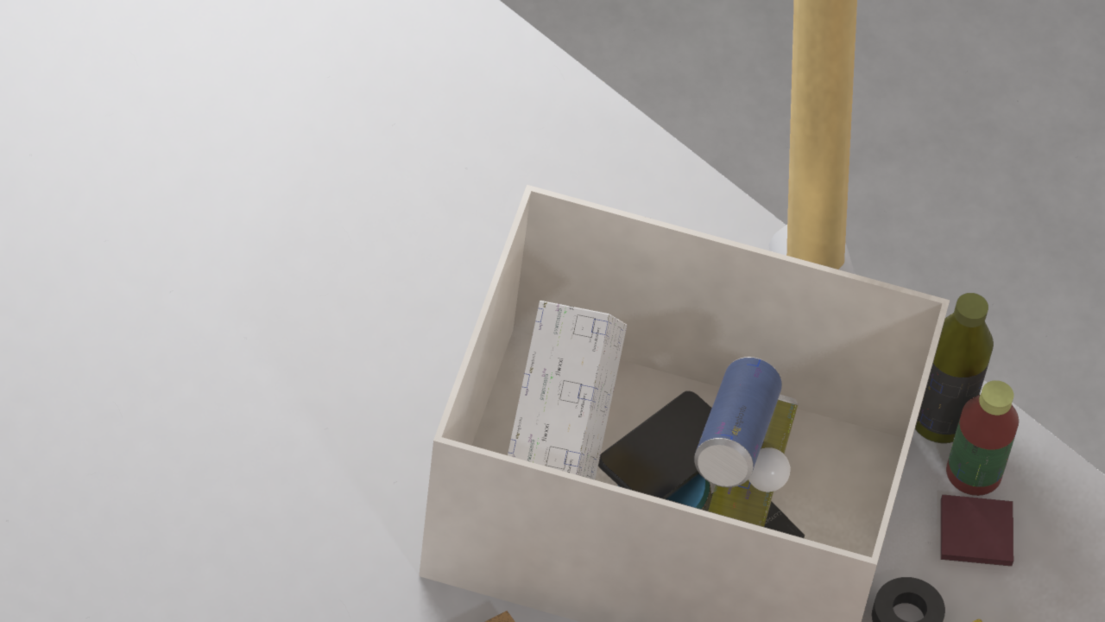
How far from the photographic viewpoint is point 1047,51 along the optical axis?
500.4 centimetres

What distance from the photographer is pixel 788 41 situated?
16.331 feet

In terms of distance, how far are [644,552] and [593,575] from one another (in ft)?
0.236

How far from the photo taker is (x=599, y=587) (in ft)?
11.914

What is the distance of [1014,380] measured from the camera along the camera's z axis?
4700 millimetres

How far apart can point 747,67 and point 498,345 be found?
4.093 ft

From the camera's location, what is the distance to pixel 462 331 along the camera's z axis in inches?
152.23

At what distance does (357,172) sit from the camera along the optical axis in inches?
156.31

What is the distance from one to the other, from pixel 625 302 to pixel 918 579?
1.236ft

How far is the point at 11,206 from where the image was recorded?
12.828 ft

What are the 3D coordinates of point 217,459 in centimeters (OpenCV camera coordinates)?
(-31.2, 13.8, 375.6)

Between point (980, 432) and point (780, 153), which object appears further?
point (780, 153)

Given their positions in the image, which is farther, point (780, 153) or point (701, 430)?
point (780, 153)

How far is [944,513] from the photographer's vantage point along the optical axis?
3.778 metres

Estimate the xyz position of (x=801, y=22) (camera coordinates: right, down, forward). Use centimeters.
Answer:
(21.5, -24.9, 349.2)

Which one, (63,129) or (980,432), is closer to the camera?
(980,432)

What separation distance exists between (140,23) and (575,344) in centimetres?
71.7
